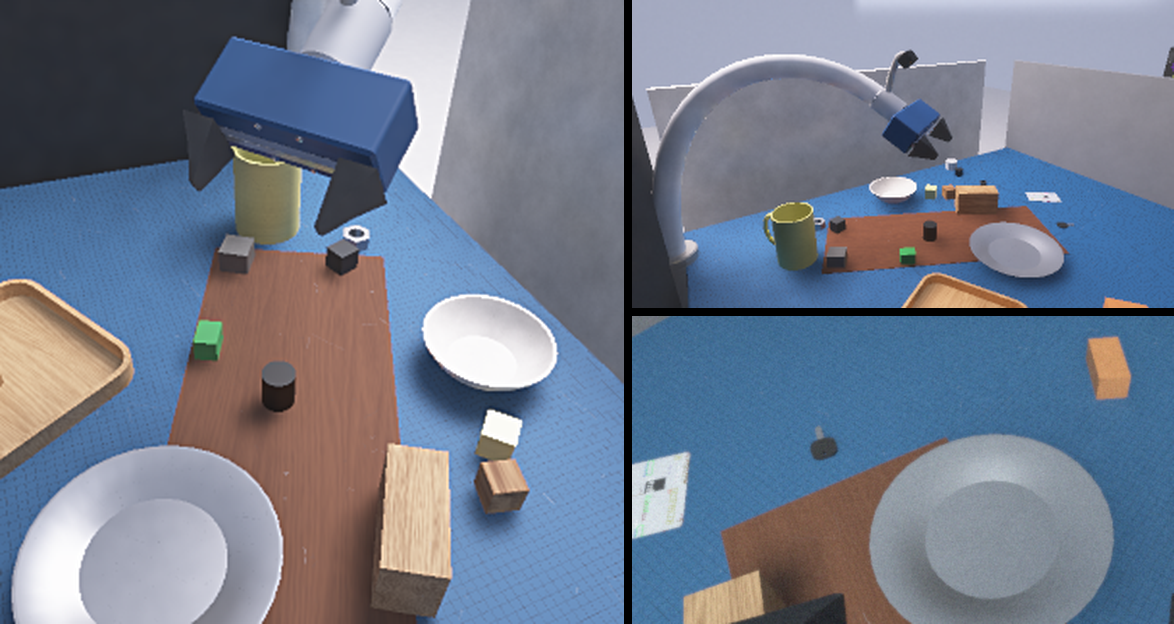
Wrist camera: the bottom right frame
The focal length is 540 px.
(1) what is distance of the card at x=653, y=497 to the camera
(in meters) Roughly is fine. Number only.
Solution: 0.53
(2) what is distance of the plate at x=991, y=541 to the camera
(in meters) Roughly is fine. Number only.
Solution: 0.44
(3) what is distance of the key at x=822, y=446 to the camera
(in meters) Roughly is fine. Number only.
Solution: 0.54
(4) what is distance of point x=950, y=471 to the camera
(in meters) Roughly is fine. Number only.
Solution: 0.48
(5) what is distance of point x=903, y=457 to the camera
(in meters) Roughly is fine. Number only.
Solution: 0.51
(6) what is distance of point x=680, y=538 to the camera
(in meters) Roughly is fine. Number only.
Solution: 0.50
